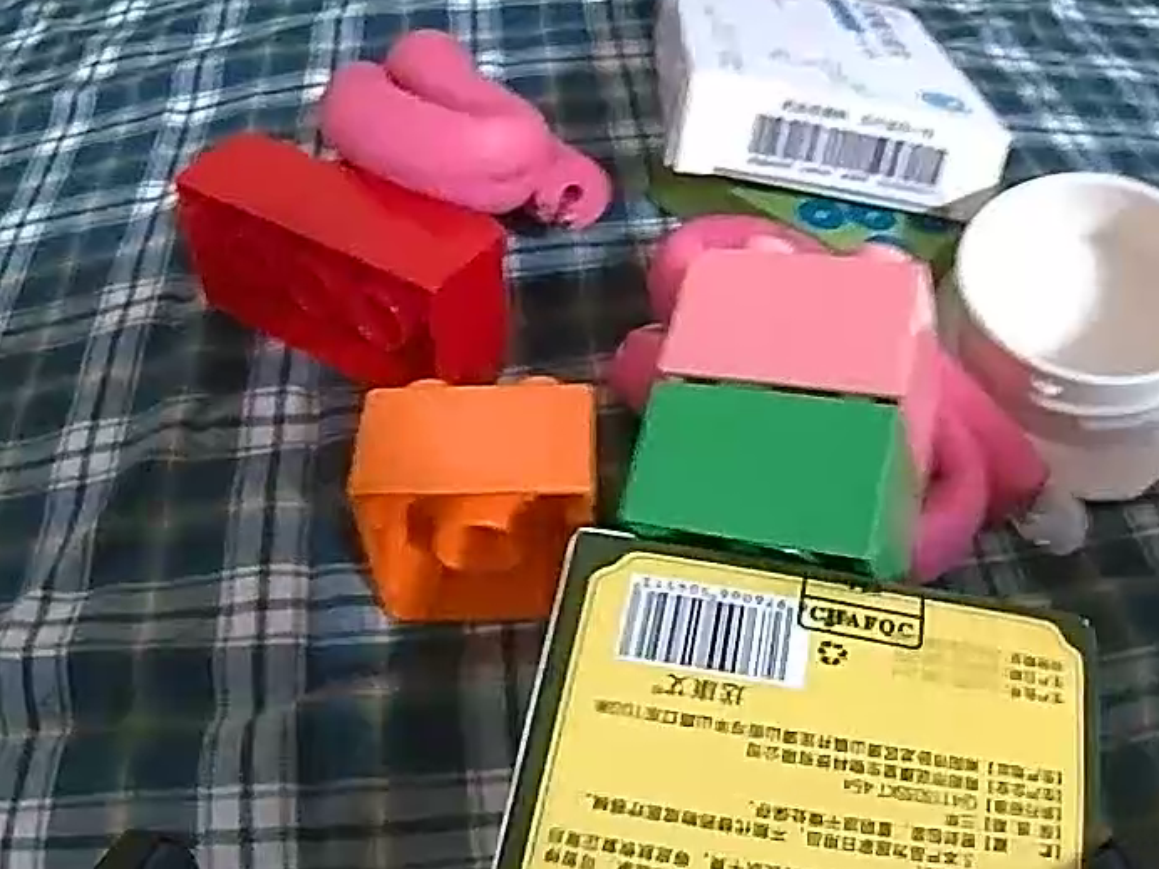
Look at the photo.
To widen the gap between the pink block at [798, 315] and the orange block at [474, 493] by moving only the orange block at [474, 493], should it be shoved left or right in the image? Left.
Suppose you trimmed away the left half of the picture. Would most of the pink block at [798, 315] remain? Yes.
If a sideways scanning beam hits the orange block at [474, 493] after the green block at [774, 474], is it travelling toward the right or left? Left.
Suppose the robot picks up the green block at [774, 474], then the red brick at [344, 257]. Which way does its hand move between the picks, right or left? Left.
